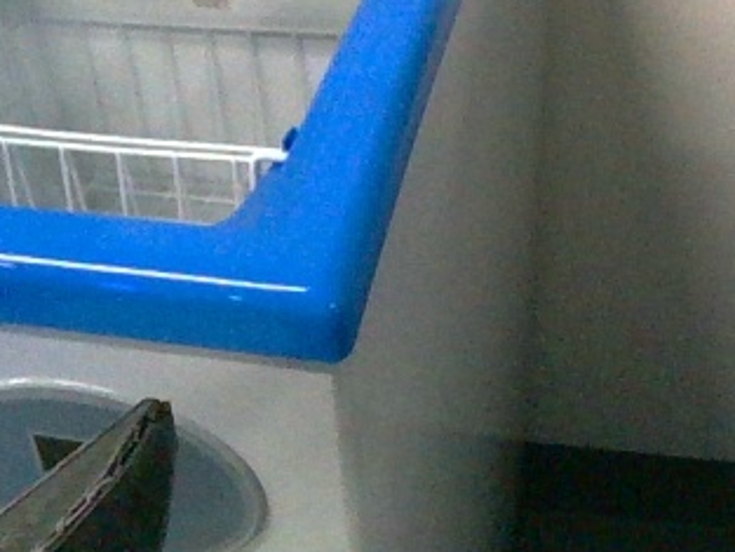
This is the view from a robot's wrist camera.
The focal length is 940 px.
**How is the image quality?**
Grainy, dim and slightly soft.

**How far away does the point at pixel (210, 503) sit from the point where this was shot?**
29.9 centimeters

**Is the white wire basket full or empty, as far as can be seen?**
The visible part of the wire basket looks empty.

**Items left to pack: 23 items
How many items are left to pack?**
23 items

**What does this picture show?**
It shows the corner of a pale chest-like unit with a thick blue rim and a white wire basket inside, with a worn dark piece jutting in at the lower left.

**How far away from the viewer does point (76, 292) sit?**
26.4 centimeters

